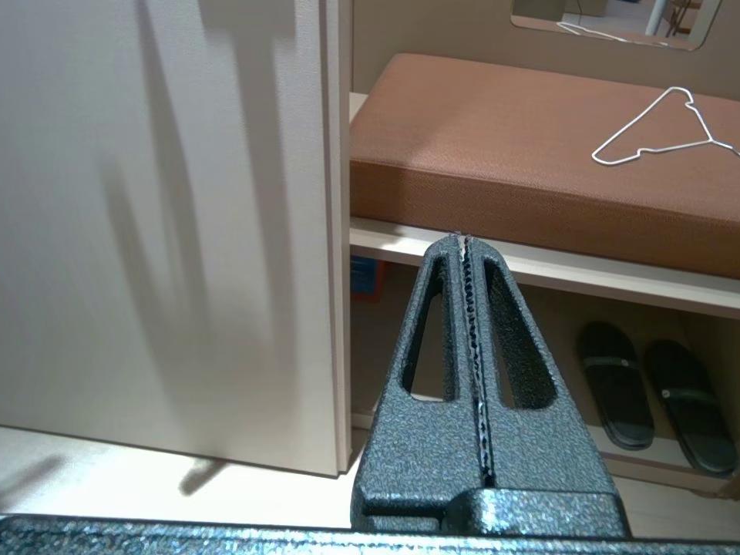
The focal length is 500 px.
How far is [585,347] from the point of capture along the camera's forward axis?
942 millimetres

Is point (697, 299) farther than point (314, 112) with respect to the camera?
Yes

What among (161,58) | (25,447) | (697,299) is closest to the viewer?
(161,58)

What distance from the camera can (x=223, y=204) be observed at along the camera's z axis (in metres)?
0.518

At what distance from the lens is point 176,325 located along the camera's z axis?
2.137ft

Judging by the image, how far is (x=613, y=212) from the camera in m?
0.586

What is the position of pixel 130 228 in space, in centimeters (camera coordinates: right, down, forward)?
(-25.7, -5.3, 56.0)

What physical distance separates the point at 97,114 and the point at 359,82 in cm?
63.7

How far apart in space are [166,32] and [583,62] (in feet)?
2.502

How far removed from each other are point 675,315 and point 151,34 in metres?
1.043

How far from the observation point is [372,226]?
67.5cm

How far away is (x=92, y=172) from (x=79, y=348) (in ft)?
1.005

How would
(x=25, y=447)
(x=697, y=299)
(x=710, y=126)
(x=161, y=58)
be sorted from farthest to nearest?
(x=25, y=447) → (x=710, y=126) → (x=697, y=299) → (x=161, y=58)

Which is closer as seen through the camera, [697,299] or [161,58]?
[161,58]

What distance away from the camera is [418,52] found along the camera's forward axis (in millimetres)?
952

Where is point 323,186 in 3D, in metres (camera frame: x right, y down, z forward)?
(-0.044, -0.088, 0.485)

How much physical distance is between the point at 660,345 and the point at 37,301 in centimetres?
102.0

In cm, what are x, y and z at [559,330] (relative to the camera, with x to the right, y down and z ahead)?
(39.1, 11.0, 100.0)

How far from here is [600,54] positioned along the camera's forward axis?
2.894 feet

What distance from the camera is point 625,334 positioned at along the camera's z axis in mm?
967

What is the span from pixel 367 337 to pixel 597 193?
54.7 centimetres

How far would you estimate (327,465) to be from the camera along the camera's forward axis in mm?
808

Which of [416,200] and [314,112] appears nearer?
[314,112]
